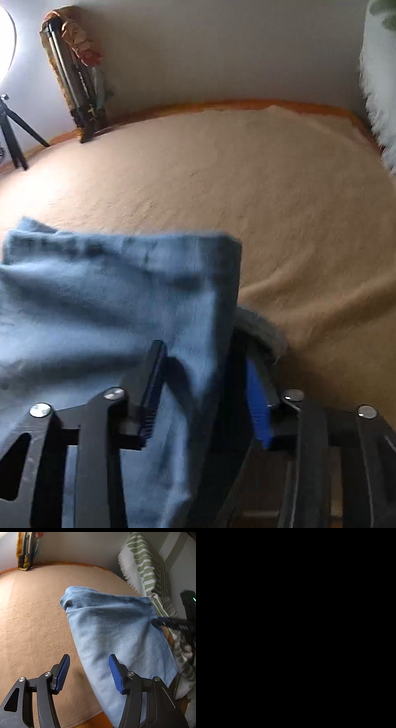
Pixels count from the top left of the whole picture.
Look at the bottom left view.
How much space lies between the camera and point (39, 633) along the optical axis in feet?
0.404

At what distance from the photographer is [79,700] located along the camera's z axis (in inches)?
3.71

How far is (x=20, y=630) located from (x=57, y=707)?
126 mm

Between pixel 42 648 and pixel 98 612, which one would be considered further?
pixel 98 612

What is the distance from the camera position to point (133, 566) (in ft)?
1.506

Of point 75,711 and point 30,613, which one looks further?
point 30,613

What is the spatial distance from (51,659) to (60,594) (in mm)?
158

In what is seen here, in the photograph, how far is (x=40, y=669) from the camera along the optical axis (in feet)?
0.312

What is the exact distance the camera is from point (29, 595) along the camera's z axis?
0.159m

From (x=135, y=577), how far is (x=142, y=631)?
1.570 feet

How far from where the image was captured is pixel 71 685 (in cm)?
10.3

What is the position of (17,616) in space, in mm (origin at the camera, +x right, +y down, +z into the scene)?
(-143, -25, 119)

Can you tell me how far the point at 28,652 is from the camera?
9.9 centimetres

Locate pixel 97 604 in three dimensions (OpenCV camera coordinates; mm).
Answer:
(-1, -49, 174)

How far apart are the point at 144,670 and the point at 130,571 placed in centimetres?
57.8

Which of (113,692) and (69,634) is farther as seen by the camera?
(69,634)

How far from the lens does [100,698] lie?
9.8 centimetres
